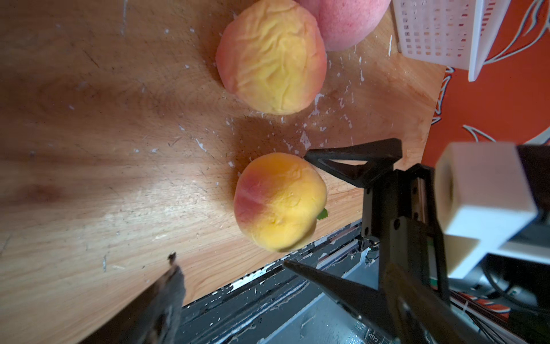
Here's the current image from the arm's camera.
What distance is the surface at (x=160, y=92) from the camera at? I need it in millimeters. Answer in JSON.

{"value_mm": 127}

Need to know the nearer one: the surface at (x=99, y=79) or the surface at (x=134, y=193). Answer in JSON.

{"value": "surface at (x=99, y=79)"}

what is distance of the yellow-orange peach at (x=279, y=203) to the camera
I need it in millimeters. Answer in JSON.

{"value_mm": 135}

How far does the surface at (x=284, y=36) lie from the point of view of this shot? I need it in millimeters. Answer in JSON.

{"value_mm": 107}

The surface at (x=485, y=246) is it farther from camera than the surface at (x=390, y=141)? Answer in JSON.

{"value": false}

How far does the surface at (x=337, y=90) lie from the point of view of this shot? I need it in millimeters. Answer in JSON.

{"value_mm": 247}

Tell me how far it is between the yellow-orange peach at (x=279, y=203) and the surface at (x=160, y=92). I need it in millimeters. Answer in JSON.

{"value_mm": 106}

